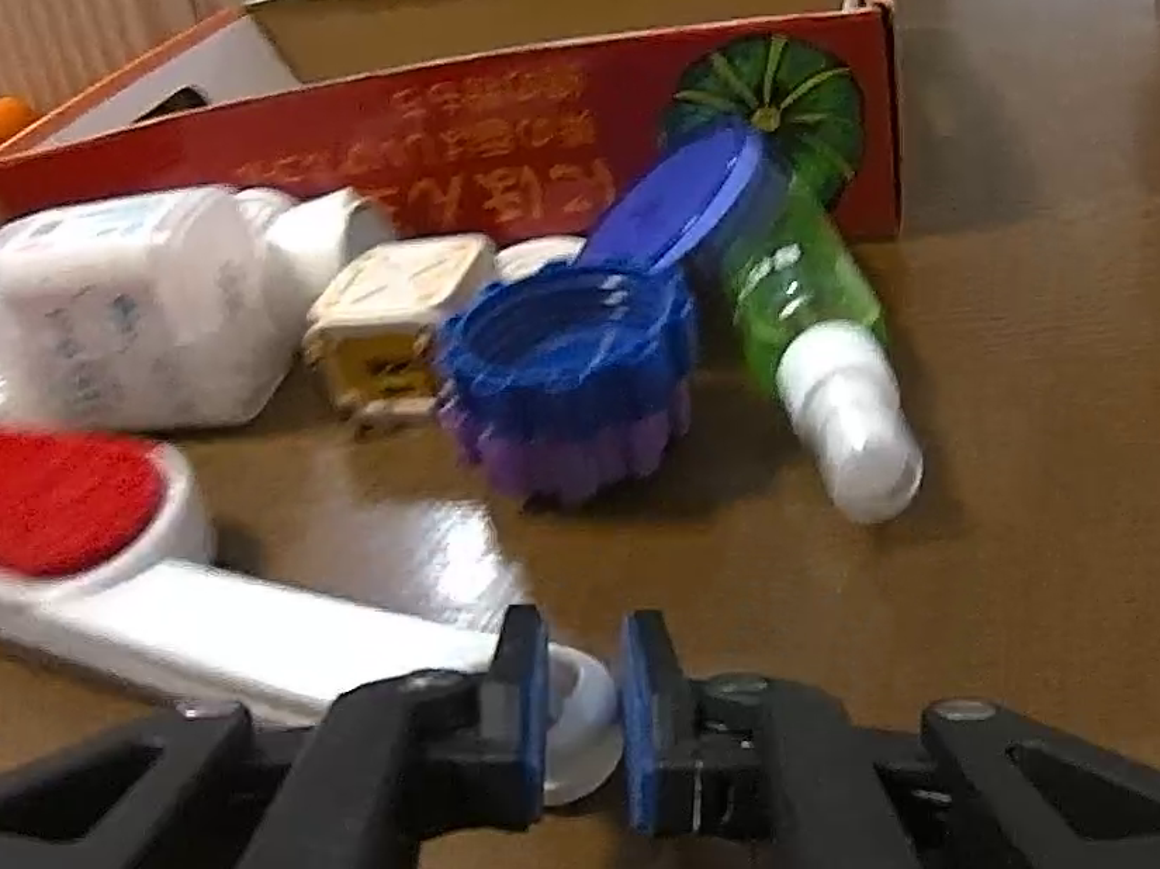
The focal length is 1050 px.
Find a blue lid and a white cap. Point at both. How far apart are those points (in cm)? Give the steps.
Blue lid: pixel (615, 333), depth ≈ 22.4 cm
White cap: pixel (833, 378), depth ≈ 20.2 cm
Offset across the image ≈ 4.4 cm
Depth offset = 22.4 - 20.2 = 2.2 cm
Total distance = √(offset across the image² + depth offset²) = √(4.4² + 2.2²) = 4.9 cm
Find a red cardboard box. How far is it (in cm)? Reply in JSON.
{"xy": [497, 93], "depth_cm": 29.5}
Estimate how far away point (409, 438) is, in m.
0.260
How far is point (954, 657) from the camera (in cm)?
16.8
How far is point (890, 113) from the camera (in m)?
0.276
